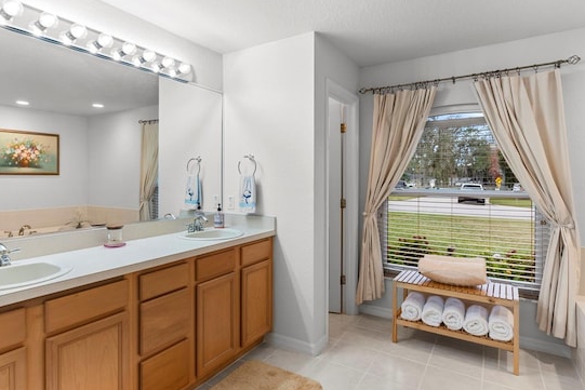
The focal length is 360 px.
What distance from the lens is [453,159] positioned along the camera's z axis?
10.5 ft

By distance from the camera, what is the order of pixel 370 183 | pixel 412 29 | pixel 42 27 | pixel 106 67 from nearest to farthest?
pixel 42 27 < pixel 106 67 < pixel 412 29 < pixel 370 183

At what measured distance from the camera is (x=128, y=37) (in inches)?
90.6

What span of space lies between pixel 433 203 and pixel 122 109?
8.87 ft

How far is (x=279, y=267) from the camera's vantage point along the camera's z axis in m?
2.89

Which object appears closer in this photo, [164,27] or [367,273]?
[164,27]

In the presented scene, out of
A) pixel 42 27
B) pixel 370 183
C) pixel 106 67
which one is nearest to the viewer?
pixel 42 27

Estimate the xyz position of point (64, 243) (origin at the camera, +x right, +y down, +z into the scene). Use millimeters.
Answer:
(-1338, 284, 2044)

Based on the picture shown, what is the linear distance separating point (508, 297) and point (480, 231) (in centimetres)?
69

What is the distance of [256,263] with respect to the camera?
107 inches

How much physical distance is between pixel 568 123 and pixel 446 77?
964mm

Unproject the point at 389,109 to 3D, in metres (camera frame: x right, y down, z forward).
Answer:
(0.90, -0.79, 3.31)

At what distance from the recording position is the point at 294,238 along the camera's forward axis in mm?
2809

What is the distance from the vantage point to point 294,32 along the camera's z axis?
2.64 meters

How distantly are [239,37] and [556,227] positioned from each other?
2.75 metres

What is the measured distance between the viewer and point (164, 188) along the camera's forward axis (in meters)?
2.72

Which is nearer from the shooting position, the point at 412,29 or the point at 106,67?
the point at 106,67

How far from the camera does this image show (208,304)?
2.27m

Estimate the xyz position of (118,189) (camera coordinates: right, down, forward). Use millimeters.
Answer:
(-1191, -38, 2386)

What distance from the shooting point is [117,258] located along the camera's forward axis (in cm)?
189

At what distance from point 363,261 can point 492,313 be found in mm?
1104

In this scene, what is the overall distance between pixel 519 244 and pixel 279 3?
2.61 meters

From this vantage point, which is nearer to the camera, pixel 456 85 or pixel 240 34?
pixel 240 34
